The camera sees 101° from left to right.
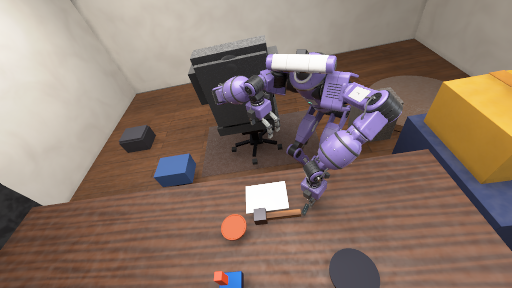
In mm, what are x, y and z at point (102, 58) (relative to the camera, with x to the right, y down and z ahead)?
(-2327, -1296, 3211)

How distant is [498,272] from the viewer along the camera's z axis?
0.753 m

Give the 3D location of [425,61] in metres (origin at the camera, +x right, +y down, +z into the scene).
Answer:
(2.323, -1.131, 2.904)

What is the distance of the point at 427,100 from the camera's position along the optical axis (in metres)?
2.267

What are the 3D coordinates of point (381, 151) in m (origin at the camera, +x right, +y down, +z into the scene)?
(1.219, 0.073, 2.057)

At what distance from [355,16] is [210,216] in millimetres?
3482

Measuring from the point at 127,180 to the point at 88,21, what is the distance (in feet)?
7.973

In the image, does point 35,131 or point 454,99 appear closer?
point 454,99

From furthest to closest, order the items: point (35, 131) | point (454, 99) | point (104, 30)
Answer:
point (104, 30) → point (35, 131) → point (454, 99)

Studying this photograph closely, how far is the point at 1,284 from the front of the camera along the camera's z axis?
1.073 metres

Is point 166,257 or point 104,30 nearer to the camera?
point 166,257

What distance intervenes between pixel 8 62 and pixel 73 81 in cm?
64.7

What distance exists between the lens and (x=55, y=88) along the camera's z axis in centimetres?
243.3

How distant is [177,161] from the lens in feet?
6.907

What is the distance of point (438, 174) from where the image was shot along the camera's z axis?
1035 millimetres

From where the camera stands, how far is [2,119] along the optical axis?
1.915 m

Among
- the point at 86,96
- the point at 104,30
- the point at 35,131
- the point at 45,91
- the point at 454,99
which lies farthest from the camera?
the point at 104,30

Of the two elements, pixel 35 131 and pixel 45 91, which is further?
pixel 45 91

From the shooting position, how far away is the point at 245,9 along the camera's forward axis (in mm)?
3005

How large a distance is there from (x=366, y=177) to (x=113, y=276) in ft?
4.344

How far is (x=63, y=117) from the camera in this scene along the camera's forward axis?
97.29 inches

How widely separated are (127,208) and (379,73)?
10.698ft

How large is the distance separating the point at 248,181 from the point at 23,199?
4.800 feet
